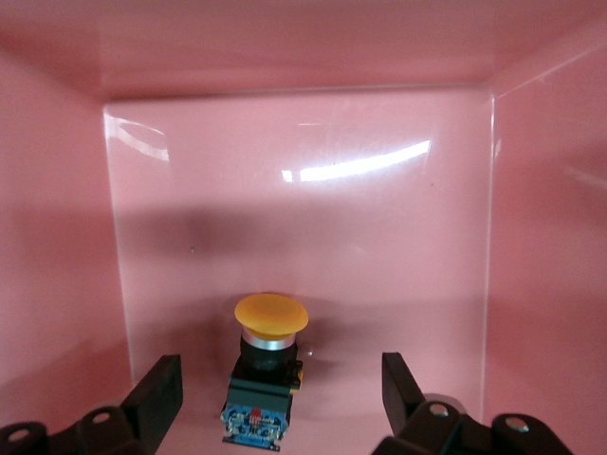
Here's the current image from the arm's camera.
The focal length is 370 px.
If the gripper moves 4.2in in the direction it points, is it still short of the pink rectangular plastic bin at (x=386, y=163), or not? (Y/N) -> N
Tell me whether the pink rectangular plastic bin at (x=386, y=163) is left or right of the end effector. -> right
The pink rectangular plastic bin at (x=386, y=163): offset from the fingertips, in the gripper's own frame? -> right 2.2in / up 3.6in / forward 2.0in
